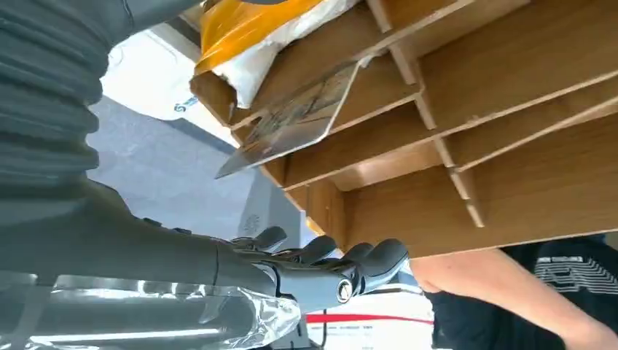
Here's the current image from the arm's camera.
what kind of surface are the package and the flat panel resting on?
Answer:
brown wooden shelving with compartments
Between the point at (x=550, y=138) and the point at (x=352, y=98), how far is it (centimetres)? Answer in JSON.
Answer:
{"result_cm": 13.1}
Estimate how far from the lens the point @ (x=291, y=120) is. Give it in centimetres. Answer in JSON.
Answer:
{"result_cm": 13.0}
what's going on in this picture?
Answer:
a dark robot hand and arm are next to a brown wooden shelf unit with a shiny flat panel and an orange and white package in it, and someone's bare arm is visible at the lower right.
